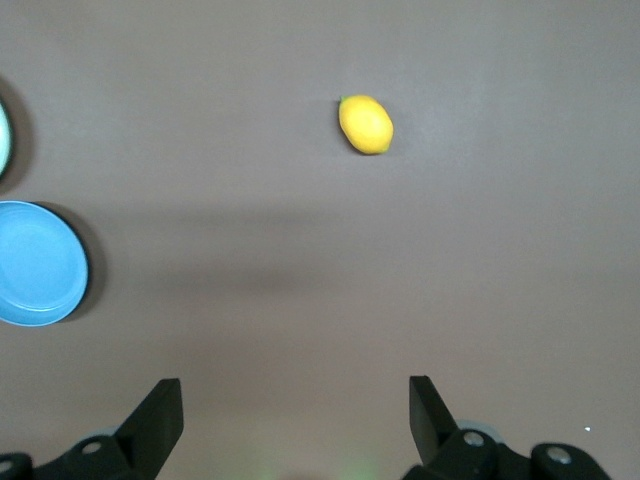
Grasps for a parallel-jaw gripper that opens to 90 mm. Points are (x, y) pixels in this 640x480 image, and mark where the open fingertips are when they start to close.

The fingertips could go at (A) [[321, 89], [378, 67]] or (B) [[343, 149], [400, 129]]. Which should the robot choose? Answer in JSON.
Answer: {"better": "B", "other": "misses"}

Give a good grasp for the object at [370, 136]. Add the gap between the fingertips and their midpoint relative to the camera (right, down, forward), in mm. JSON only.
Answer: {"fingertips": [[339, 139], [391, 109]], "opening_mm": 80, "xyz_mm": [58, -159, 529]}

